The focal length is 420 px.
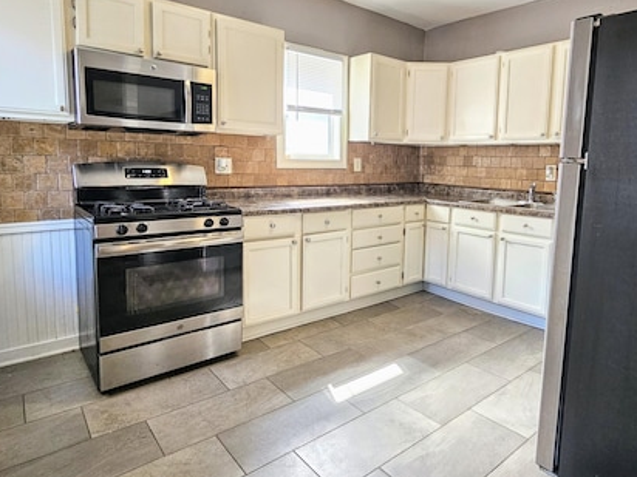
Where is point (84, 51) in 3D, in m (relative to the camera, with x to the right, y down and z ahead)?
(-1.24, -1.03, 2.36)

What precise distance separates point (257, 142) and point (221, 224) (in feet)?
3.49

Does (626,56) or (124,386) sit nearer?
(626,56)

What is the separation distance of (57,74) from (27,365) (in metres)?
1.70

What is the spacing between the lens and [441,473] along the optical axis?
1770 mm

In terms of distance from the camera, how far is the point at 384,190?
431 centimetres

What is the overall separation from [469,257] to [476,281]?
0.72ft

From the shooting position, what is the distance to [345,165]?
3.99 metres

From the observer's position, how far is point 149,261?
2445 mm

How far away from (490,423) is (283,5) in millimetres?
3352

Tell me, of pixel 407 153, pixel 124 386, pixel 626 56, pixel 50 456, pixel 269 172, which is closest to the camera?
pixel 626 56

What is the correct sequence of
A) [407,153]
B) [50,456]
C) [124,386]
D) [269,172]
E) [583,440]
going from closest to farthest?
1. [583,440]
2. [50,456]
3. [124,386]
4. [269,172]
5. [407,153]

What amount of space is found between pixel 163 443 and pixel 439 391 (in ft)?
4.60

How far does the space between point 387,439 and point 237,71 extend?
2.48 metres

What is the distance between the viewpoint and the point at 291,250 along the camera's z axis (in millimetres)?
3094

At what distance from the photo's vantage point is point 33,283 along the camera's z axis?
2.77 meters

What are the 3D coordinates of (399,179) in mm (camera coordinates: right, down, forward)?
(917, -657, 4430)

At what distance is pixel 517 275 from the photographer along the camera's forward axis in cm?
314

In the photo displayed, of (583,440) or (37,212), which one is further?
(37,212)

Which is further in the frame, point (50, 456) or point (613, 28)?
point (50, 456)

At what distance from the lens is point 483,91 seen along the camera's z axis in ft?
11.4

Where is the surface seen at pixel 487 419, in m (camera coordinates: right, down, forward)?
(0.88, 0.91, 2.10)

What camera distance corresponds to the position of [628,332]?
131 cm
